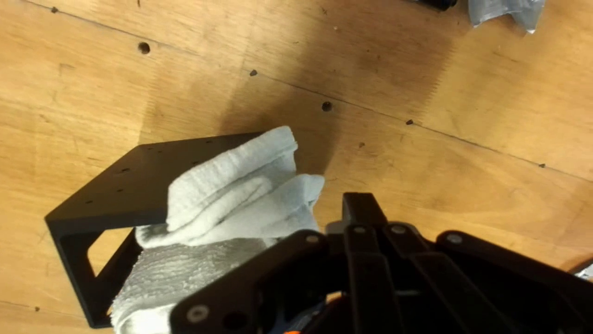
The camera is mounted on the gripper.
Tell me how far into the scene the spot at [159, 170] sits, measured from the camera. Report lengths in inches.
9.3 in
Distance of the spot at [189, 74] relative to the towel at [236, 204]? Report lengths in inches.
6.1 in
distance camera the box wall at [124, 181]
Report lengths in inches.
8.8 in
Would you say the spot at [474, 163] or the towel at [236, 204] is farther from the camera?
The spot at [474, 163]
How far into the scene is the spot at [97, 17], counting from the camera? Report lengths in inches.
10.6 in
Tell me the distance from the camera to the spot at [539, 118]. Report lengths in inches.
12.4 in
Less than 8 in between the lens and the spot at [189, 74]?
No
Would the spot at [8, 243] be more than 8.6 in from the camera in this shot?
Yes
